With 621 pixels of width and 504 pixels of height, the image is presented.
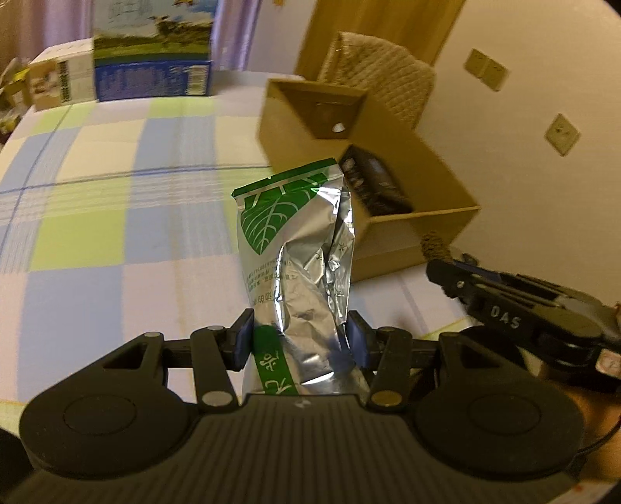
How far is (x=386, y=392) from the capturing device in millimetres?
62

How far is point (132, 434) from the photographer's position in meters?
0.04

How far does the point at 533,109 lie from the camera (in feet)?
1.79

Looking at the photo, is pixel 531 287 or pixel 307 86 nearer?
pixel 531 287

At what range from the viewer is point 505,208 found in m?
0.70

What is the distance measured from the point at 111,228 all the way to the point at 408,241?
0.38 meters

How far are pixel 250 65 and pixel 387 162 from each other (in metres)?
1.19

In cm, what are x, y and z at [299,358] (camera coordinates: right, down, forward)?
(-0.1, 5.1, 12.4)

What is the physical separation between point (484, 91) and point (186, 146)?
2.845 ft

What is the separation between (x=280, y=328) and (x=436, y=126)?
3.388 feet

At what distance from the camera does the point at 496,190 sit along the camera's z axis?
2.376ft

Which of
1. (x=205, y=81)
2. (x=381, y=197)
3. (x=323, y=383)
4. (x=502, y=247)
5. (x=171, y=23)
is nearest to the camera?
(x=323, y=383)

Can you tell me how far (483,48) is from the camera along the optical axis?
0.63m

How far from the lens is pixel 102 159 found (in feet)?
1.28

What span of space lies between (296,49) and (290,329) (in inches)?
35.63

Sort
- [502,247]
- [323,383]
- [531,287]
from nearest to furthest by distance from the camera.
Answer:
[323,383]
[531,287]
[502,247]

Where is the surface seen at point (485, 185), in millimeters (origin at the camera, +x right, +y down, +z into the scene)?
(568, -186, 759)

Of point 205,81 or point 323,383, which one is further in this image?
point 205,81

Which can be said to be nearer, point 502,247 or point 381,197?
point 381,197

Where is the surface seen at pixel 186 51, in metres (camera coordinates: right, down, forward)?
(-0.248, -0.411, 0.476)

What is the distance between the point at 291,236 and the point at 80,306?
277mm

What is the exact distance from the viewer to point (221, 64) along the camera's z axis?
52.63 inches

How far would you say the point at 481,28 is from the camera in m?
0.61
